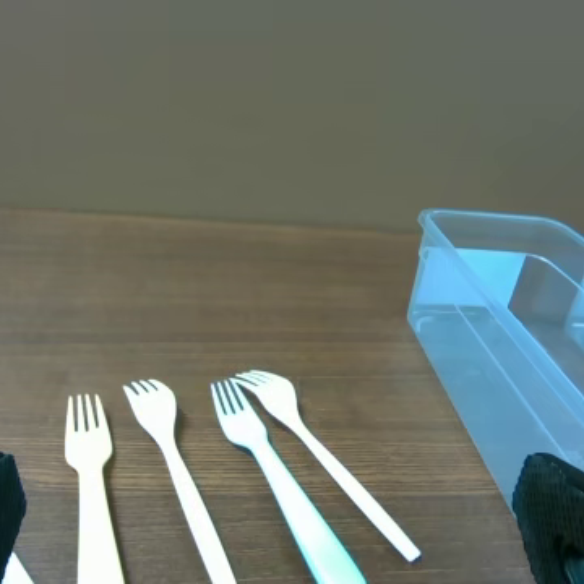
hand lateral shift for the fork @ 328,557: right: 2.8 centimetres
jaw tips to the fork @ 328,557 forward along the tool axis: 10.6 centimetres
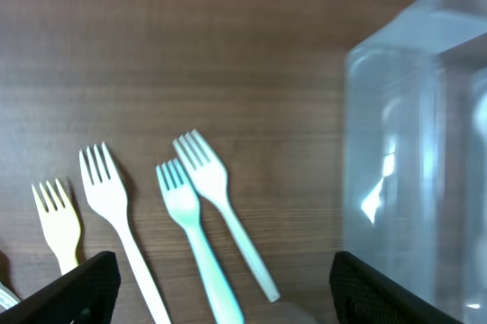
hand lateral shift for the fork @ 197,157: left: 2.5 centimetres
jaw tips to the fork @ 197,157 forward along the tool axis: 15.1 centimetres
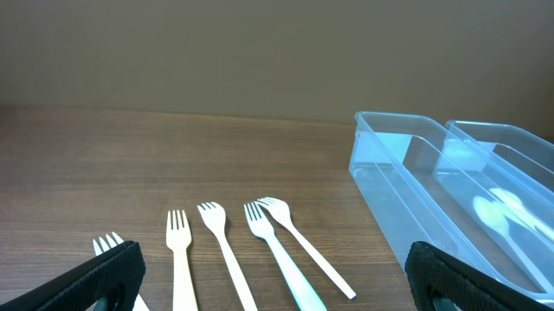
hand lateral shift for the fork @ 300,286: right: 2.3 centimetres
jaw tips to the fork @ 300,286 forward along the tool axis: 11.7 centimetres
